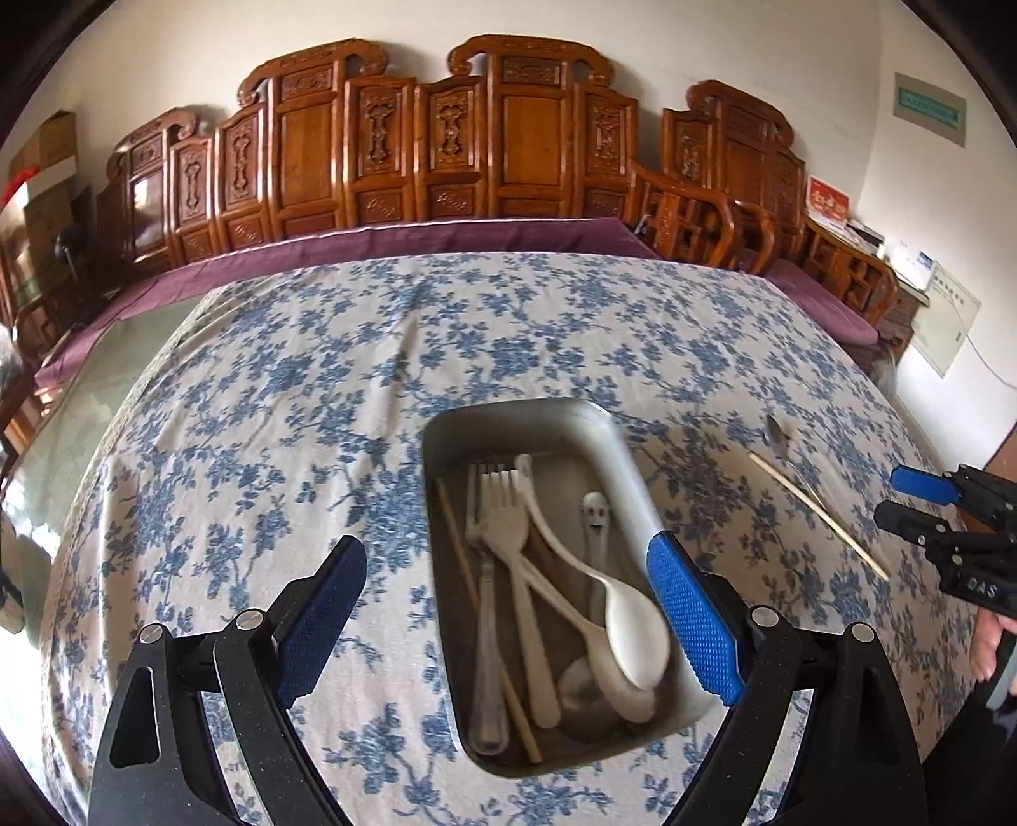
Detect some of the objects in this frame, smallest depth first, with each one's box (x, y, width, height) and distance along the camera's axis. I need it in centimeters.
metal fork: [465, 465, 45, 290], 15.0 cm
wooden chopstick: [435, 479, 108, 285], 16.2 cm
metal spoon: [557, 492, 65, 251], 16.7 cm
white plastic spoon: [515, 454, 156, 237], 16.8 cm
white plastic fork: [478, 471, 83, 258], 23.1 cm
metal tray: [422, 398, 295, 380], 28.2 cm
metal spoon: [766, 414, 67, 101], 31.6 cm
carved wooden armchair: [622, 162, 120, 105], 80.0 cm
purple seat cushion: [36, 218, 623, 170], 97.2 cm

